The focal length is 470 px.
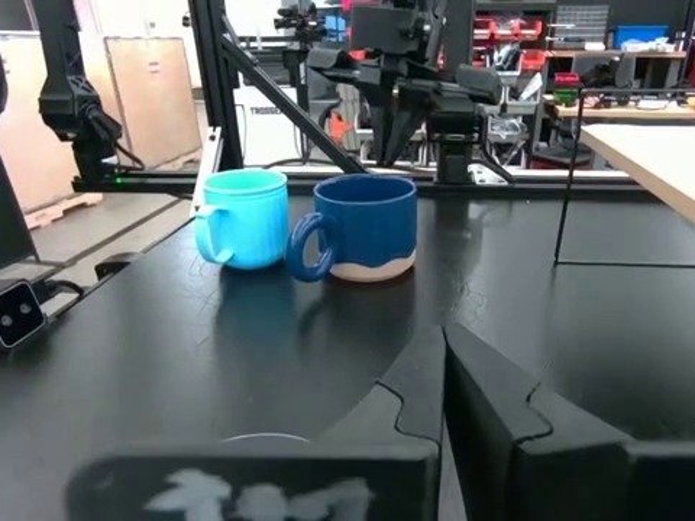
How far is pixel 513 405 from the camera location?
65 mm

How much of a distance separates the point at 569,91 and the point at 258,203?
256.9 centimetres

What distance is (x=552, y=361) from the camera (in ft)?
1.129

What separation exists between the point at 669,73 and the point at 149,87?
4394mm

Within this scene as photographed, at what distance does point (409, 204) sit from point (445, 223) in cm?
17.2

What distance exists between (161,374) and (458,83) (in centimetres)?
34.9

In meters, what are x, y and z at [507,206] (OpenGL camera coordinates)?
(0.238, 0.080, -0.674)

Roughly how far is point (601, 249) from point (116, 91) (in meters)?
4.036

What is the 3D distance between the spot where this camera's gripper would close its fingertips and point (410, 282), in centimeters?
37.1

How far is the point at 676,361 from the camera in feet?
1.089

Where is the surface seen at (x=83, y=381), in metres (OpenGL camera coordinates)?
(-0.194, -0.090, -0.366)

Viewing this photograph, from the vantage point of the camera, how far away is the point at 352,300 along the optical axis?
1.473ft

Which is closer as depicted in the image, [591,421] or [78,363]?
[591,421]

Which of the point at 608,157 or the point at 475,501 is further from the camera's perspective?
the point at 608,157

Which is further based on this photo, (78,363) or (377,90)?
(377,90)

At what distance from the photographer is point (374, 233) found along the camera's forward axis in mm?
452

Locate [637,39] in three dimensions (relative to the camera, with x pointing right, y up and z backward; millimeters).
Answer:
(2516, 1919, -3810)

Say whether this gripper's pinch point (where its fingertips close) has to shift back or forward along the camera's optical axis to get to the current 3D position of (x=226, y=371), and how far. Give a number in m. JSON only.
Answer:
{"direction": "forward", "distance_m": 0.257}

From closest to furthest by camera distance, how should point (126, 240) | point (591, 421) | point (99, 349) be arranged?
point (591, 421), point (99, 349), point (126, 240)

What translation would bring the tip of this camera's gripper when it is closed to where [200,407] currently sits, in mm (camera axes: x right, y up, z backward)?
(-121, -81, -222)

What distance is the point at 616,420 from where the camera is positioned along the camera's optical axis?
11.22 inches

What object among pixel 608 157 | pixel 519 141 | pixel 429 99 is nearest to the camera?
pixel 608 157

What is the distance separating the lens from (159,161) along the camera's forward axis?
427.1 centimetres

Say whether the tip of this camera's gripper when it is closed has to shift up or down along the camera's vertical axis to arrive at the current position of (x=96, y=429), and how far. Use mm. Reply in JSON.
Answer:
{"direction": "down", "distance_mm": 90}

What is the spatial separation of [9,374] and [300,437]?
0.793ft

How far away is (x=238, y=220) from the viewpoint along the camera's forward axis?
0.484 meters

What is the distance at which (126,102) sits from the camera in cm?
388.6
